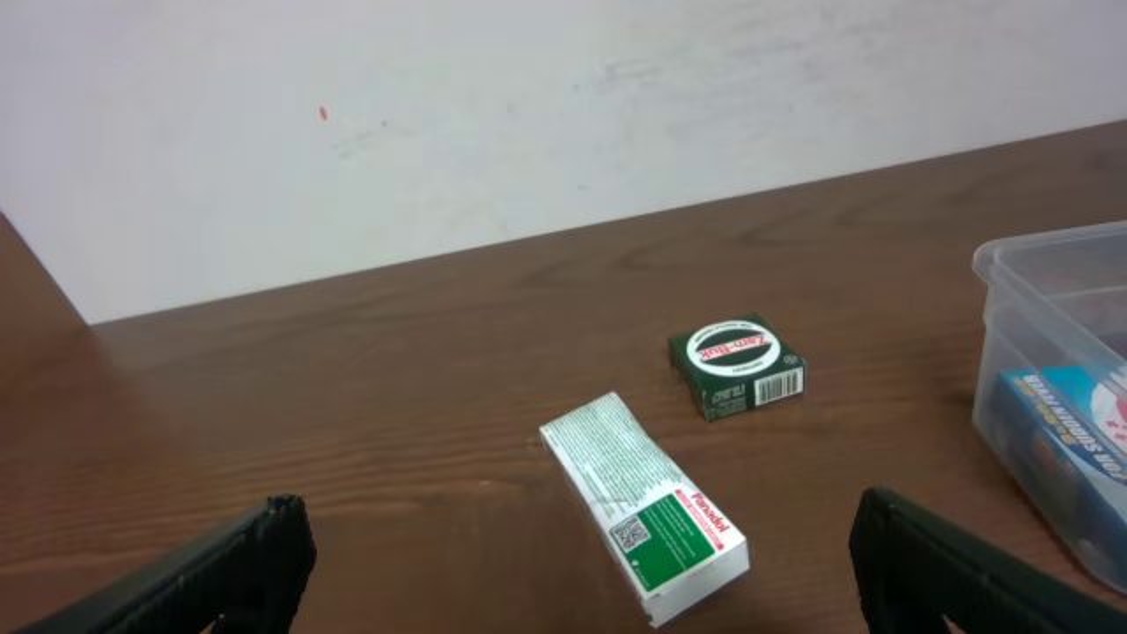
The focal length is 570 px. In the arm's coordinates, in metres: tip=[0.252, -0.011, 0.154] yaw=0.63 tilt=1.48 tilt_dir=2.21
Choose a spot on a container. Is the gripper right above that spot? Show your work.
Container: at (1050, 402)
Spot straight below the gripper: below the picture
Gap right in the picture ≈ 0.192 m
Gap up in the picture ≈ 0.125 m
Picture right, in the arm's axes = (cos(yaw), sin(yaw)) = (cos(0.63), sin(0.63)) = (0.808, 0.589)
Picture up, in the arm's axes = (-sin(yaw), cos(yaw)) = (-0.589, 0.808)
Move = gap right × picture right + gap up × picture up = 0.192 × (0.808, 0.589) + 0.125 × (-0.589, 0.808) = (0.082, 0.214) m
New position = tip + move = (0.252, -0.011) + (0.082, 0.214) = (0.334, 0.203) m
Distance to move = √(0.082² + 0.214²) = 0.229 m
Lined up (within 0.02 m)? 0.229 ≥ 0.02, so no
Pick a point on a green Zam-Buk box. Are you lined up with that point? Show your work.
Green Zam-Buk box: at (742, 368)
Spot straight below the gripper: below the picture
Gap right in the picture ≈ 0.082 m
Gap up in the picture ≈ 0.208 m
Picture right, in the arm's axes = (cos(yaw), sin(yaw)) = (cos(0.63), sin(0.63)) = (0.808, 0.589)
Picture up, in the arm's axes = (-sin(yaw), cos(yaw)) = (-0.589, 0.808)
Move = gap right × picture right + gap up × picture up = 0.082 × (0.808, 0.589) + 0.208 × (-0.589, 0.808) = (-0.056, 0.216) m
New position = tip + move = (0.252, -0.011) + (-0.056, 0.216) = (0.196, 0.205) m
Distance to move = √((-0.056)² + 0.216²) = 0.223 m
Lined up (within 0.02 m)? 0.223 ≥ 0.02, so no
